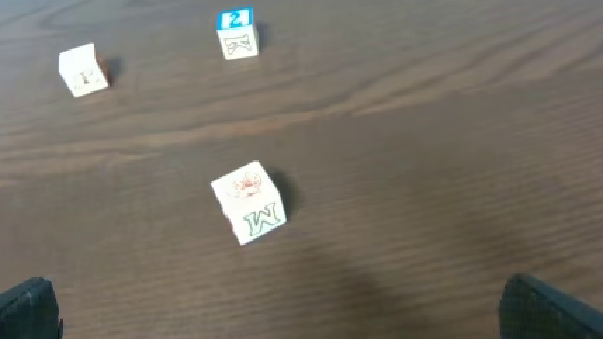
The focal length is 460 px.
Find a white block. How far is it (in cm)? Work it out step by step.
Pixel: (246, 192)
Edge pixels: (235, 170), (266, 232)
Span in pixels = sqrt((266 - 235)^2 + (232 - 170)^2) = 69 px
Physical span: about 3.9 cm
Depth = focal length * physical span / span in pixels = 460 * 3.9 / 69 = 26.0 cm
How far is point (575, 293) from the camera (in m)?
0.214
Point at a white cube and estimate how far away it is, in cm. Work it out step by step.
Pixel: (82, 71)
Edge pixels: (74, 49), (88, 92)
Span in pixels = sqrt((88 - 74)^2 + (92 - 49)^2) = 45 px
Physical span: about 3.7 cm
Depth = focal length * physical span / span in pixels = 460 * 3.7 / 45 = 37.8 cm
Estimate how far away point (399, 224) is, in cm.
25.5
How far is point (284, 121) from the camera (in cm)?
32.7
